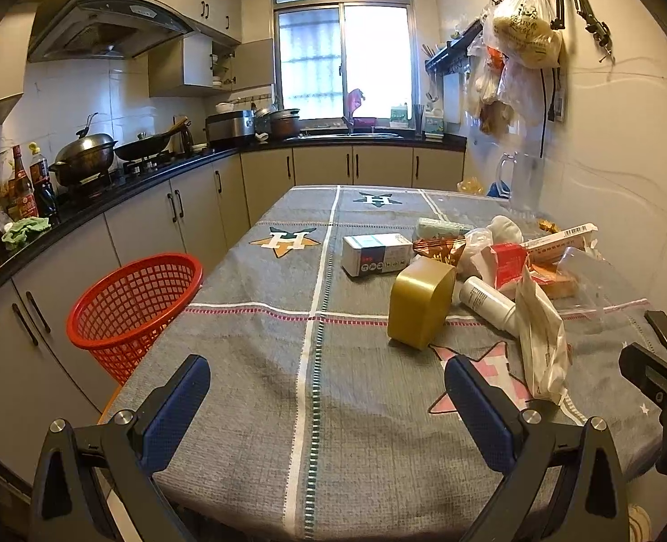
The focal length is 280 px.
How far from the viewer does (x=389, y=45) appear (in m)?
1.63

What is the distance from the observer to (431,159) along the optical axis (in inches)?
59.83

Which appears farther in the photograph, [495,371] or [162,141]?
[162,141]

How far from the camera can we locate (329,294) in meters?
0.28

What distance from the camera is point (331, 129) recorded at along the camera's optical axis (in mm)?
1951

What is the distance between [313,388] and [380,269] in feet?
0.56

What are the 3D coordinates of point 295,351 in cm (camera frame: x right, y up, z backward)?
(-3.0, -6.4, -21.2)

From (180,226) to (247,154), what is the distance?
772mm

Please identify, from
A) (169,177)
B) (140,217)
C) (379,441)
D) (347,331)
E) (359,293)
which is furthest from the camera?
(169,177)

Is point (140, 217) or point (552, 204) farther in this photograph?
point (140, 217)

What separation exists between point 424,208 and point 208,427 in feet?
1.76

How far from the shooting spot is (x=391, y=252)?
306mm

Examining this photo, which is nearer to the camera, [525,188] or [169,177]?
[525,188]

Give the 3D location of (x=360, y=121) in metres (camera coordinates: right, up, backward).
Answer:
(0.207, 1.119, -1.857)

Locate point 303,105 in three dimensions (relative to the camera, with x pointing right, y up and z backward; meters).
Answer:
(-0.242, 1.393, -2.014)

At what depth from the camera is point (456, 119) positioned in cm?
149.3

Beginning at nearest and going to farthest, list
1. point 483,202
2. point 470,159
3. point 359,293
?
point 359,293 < point 483,202 < point 470,159

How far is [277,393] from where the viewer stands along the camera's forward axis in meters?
0.18

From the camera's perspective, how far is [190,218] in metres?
1.16

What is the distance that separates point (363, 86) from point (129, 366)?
7.546ft

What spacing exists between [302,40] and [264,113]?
2.697 ft

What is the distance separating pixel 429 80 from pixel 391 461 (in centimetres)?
226.8

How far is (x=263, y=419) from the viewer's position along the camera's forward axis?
159mm
